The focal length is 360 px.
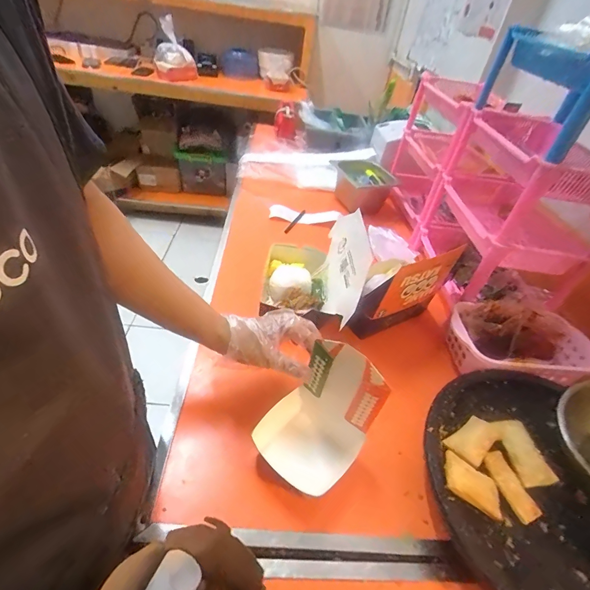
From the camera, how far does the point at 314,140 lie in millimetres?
1322

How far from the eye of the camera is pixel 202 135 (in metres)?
2.18

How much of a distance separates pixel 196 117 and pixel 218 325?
2074 millimetres

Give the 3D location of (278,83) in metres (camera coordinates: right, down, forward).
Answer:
(-0.088, -1.124, 1.903)

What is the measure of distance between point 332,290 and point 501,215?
0.44 meters

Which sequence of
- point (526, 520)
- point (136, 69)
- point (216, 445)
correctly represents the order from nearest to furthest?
point (526, 520) < point (216, 445) < point (136, 69)

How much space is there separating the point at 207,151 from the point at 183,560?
2.22 meters

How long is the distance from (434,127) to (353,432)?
109.2 centimetres

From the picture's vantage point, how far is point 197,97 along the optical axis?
83.93 inches

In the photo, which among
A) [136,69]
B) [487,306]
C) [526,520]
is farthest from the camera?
[136,69]

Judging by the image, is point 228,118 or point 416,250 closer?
point 416,250

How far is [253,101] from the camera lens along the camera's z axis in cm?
200.1

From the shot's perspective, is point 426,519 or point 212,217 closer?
point 426,519

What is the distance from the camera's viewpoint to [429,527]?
0.44m

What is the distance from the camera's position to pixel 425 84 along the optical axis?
892 millimetres

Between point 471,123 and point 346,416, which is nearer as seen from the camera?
point 346,416

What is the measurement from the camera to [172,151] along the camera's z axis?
2.28 meters

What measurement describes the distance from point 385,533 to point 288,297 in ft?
1.30

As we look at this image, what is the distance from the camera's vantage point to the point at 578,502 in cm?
45.0

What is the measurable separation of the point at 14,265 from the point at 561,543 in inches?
23.51

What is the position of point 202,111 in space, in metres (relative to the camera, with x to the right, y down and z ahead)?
(-0.549, -1.092, 2.128)

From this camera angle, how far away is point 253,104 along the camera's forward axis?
2.01 m

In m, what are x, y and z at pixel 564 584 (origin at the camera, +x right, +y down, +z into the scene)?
(0.291, 0.313, 0.387)
